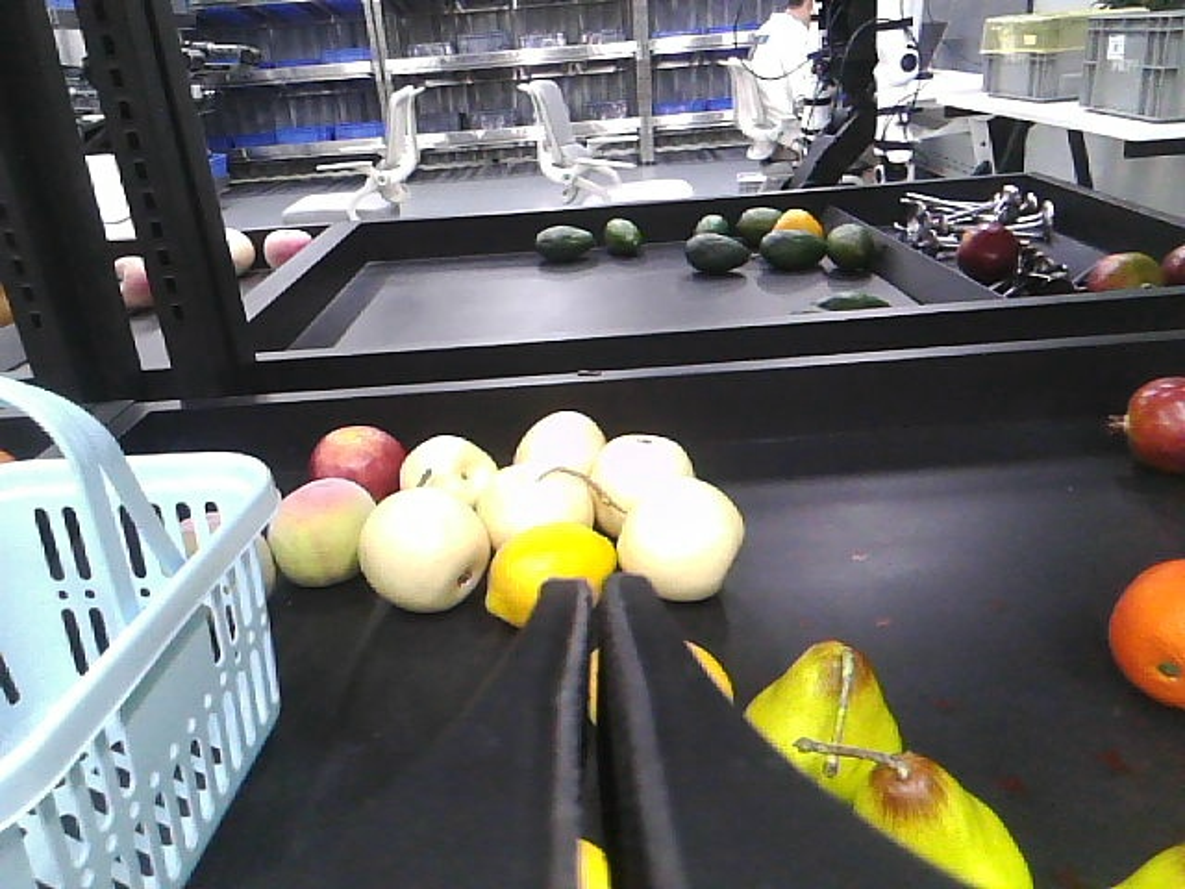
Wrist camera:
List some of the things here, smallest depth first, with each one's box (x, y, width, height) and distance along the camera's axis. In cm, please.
white plastic basket: [0, 376, 280, 513], 37.4 cm
yellow green pear: [744, 641, 158, 161], 40.7 cm
orange fruit: [1109, 559, 76, 148], 47.4 cm
yellow fruit: [485, 522, 132, 106], 58.5 cm
black tray: [115, 333, 1070, 556], 68.2 cm
red apple: [309, 426, 98, 76], 72.8 cm
red apple: [955, 222, 65, 63], 119.1 cm
green avocado: [759, 230, 67, 42], 135.0 cm
green avocado: [685, 233, 67, 41], 135.8 cm
orange fruit: [774, 209, 50, 28], 140.2 cm
green avocado: [735, 207, 46, 43], 147.6 cm
green avocado: [535, 224, 61, 39], 148.8 cm
green avocado: [604, 219, 38, 38], 150.2 cm
gray plastic crate: [1079, 11, 106, 111], 213.0 cm
gray plastic crate: [983, 50, 102, 52], 259.4 cm

